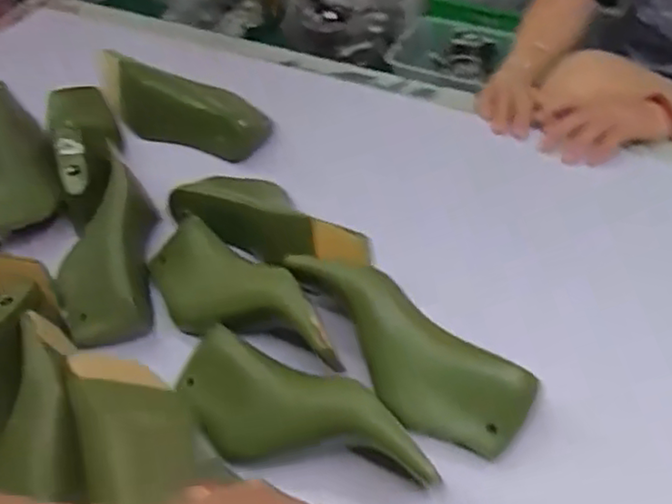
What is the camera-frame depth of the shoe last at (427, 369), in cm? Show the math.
Edge pixels: (284, 262), (522, 426)
Real span across the view ≈ 23.5 cm
Span in pixels = √((522 − 284)² + (426 − 262)²) = 289 px
Focal length ≈ 670 px
Distance from the camera = focal length × real span ÷ span in pixels = 670 × 23.5 ÷ 289 = 54.5 cm
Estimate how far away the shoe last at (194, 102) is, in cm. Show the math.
Edge pixels: (102, 74), (272, 132)
Real span across the view ≈ 23.1 cm
Span in pixels = √((272 − 102)² + (132 − 74)²) = 180 px
Distance from the camera = focal length × real span ÷ span in pixels = 670 × 23.1 ÷ 180 = 86.0 cm
